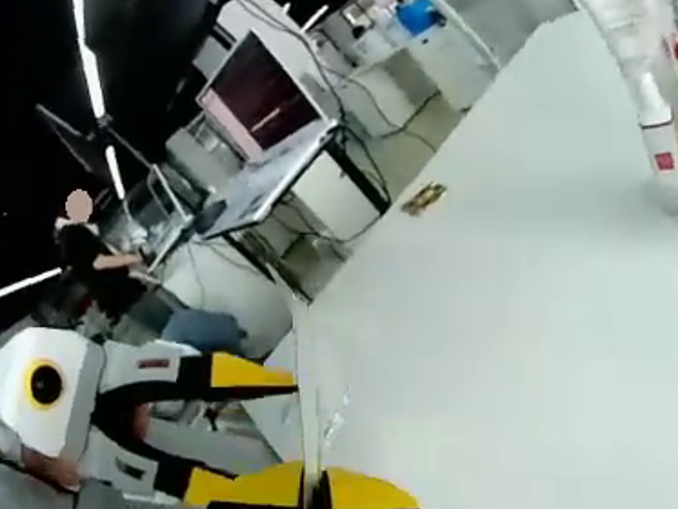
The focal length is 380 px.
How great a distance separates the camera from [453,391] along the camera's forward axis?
26.1cm

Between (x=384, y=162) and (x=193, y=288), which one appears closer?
(x=193, y=288)

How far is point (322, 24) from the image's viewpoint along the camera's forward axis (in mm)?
4806

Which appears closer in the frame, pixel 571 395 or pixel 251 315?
pixel 571 395

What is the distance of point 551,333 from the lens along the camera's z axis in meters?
0.238

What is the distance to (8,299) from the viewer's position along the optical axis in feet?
11.808

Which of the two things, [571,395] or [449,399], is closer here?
[571,395]

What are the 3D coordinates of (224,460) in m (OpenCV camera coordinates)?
(-0.105, 0.190, 0.307)

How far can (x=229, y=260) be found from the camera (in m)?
1.731

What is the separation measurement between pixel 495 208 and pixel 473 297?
5.04 inches

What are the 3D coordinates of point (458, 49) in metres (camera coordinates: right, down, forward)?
(0.837, -1.427, 2.305)

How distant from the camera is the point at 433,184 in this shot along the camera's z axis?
1.773 ft

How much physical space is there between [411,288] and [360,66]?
349.7 cm

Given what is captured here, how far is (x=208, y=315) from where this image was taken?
1580 millimetres

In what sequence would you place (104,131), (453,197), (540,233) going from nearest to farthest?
(540,233)
(453,197)
(104,131)

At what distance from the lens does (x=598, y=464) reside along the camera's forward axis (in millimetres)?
149

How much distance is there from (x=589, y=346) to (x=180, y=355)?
0.254m

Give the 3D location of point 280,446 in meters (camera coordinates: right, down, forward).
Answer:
(-0.056, 0.187, 0.340)

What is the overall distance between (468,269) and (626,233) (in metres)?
0.157

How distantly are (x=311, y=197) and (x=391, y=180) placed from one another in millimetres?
1012

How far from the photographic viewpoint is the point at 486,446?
8.23 inches

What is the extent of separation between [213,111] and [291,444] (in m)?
0.792

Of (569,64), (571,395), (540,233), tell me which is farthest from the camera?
(569,64)
